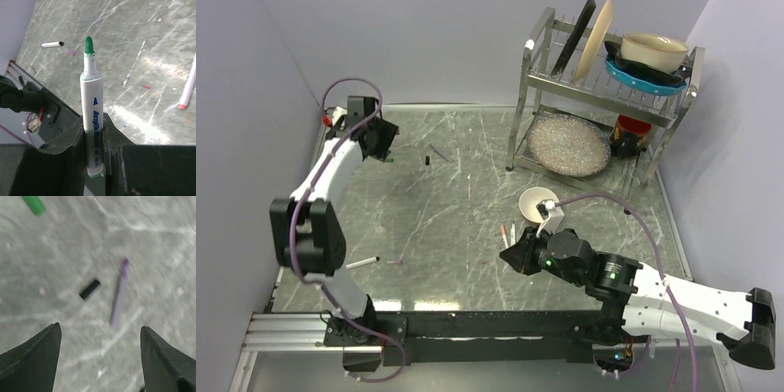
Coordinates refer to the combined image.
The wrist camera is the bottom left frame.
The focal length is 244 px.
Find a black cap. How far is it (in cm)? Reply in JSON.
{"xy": [90, 289], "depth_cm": 31.8}
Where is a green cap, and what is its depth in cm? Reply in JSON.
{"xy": [31, 199], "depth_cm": 23.5}
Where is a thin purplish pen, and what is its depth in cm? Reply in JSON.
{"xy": [119, 293], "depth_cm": 34.9}
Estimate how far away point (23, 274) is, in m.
0.264
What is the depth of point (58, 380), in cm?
34.4
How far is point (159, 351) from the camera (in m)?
0.100
